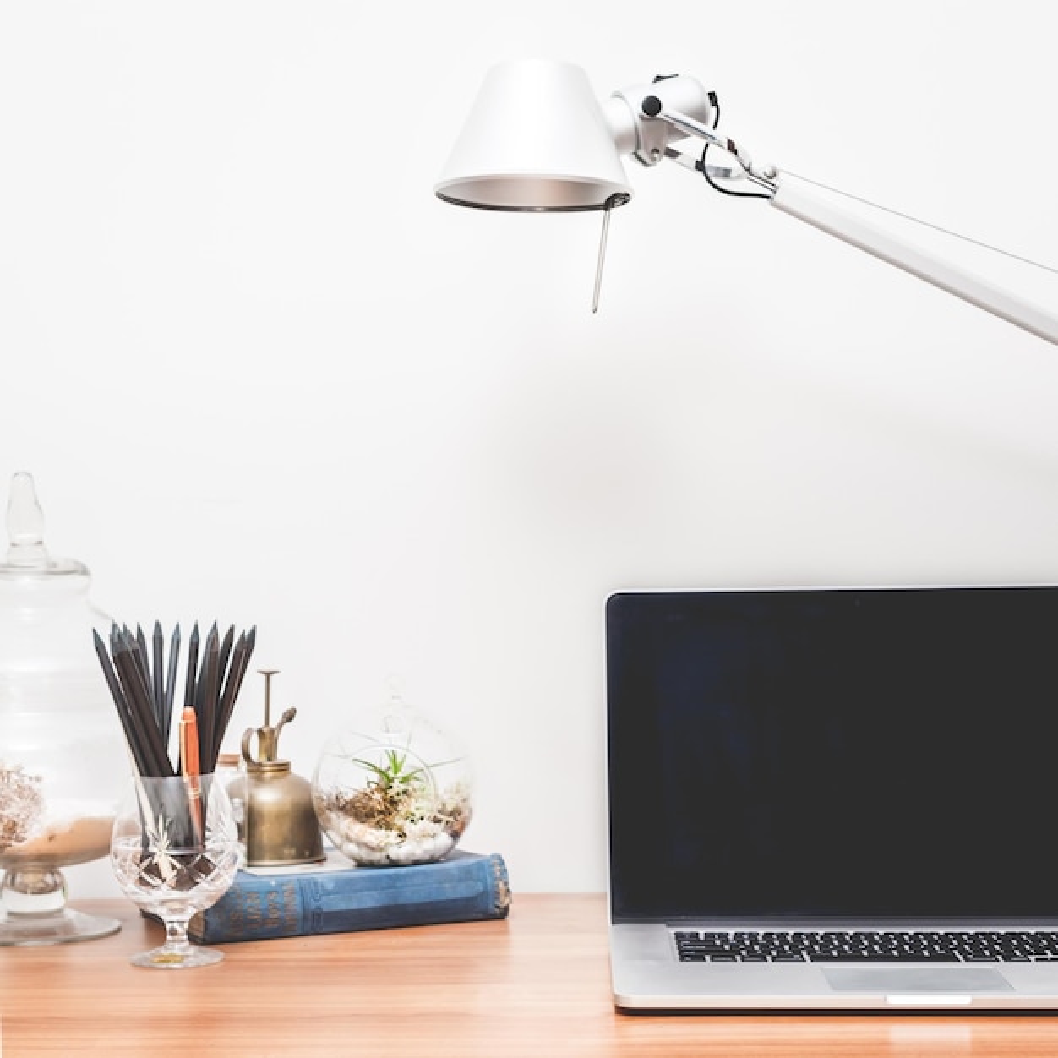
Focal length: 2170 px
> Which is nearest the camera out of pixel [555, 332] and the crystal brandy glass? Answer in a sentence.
Checking pixel [555, 332] against the crystal brandy glass, the one with less depth is the crystal brandy glass.
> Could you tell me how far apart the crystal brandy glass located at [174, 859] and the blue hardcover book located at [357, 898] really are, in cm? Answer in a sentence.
The distance from the crystal brandy glass located at [174, 859] to the blue hardcover book located at [357, 898] is 15 centimetres.
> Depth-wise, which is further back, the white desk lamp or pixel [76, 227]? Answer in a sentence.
Of the two, the white desk lamp and pixel [76, 227], the farther is pixel [76, 227].
